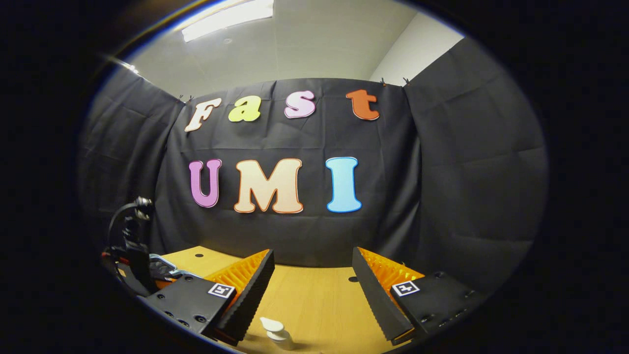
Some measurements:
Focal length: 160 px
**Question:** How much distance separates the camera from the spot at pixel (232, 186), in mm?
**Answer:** Around 783 mm.

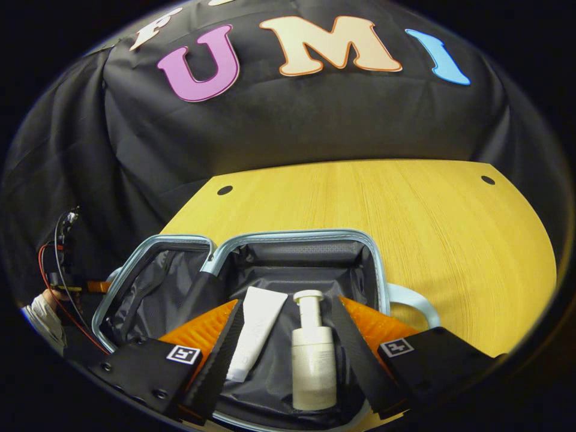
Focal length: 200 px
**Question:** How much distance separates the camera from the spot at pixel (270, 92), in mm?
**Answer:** Around 448 mm.

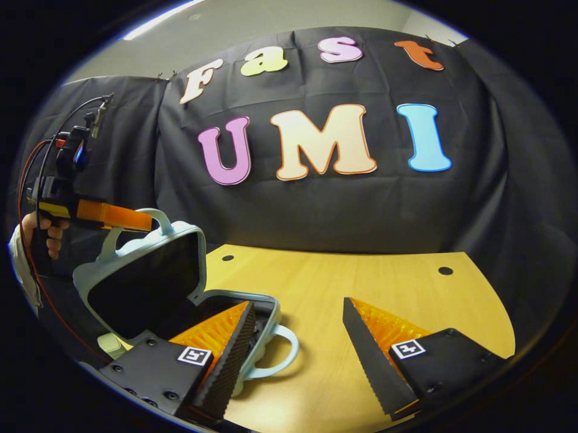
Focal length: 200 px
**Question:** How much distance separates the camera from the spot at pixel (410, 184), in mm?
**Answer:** Around 600 mm.

